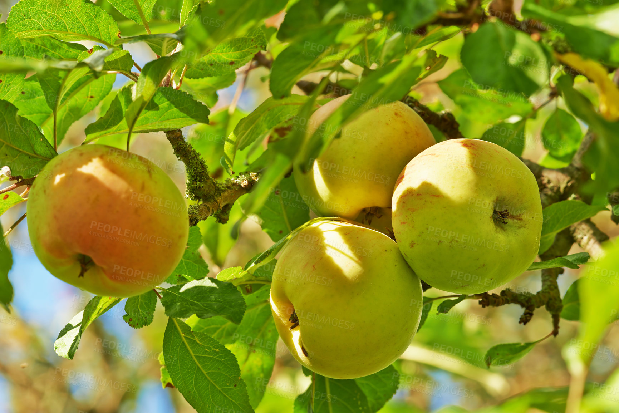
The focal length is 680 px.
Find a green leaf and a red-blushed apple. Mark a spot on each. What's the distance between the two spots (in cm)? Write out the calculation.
Green leaf: pixel (152, 114), depth ≈ 33.1 cm
Red-blushed apple: pixel (107, 220), depth ≈ 28.7 cm
Difference across the image ≈ 5.1 cm
Depth difference = 33.1 - 28.7 = 4.4 cm
Total distance = √(difference across the image² + depth difference²) = √(5.1² + 4.4²) = 6.7 cm
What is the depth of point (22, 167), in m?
0.32
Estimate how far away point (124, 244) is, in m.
0.29
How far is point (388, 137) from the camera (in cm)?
34.6
